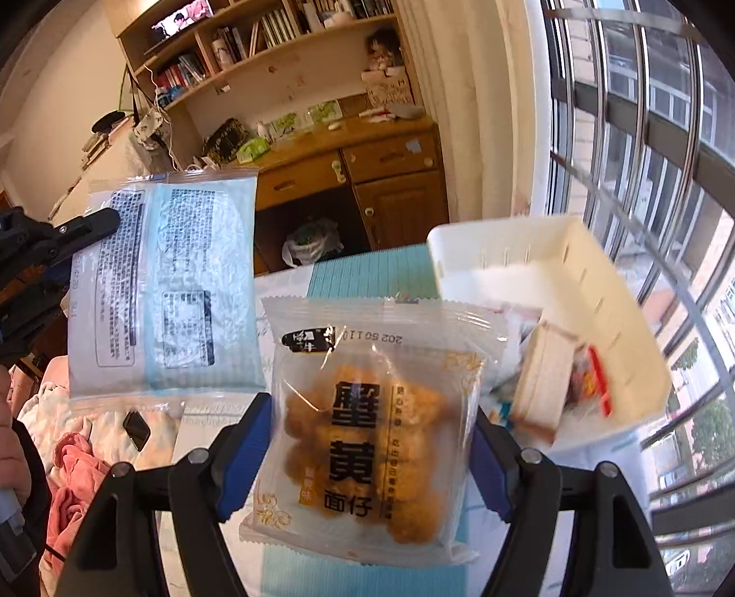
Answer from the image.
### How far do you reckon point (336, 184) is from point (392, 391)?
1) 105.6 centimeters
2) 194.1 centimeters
1)

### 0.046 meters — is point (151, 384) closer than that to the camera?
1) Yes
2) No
2)

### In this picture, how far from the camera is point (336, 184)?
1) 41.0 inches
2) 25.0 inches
1)

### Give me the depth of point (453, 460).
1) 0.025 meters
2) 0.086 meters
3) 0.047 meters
2)

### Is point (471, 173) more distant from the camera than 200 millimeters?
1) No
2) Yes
2)

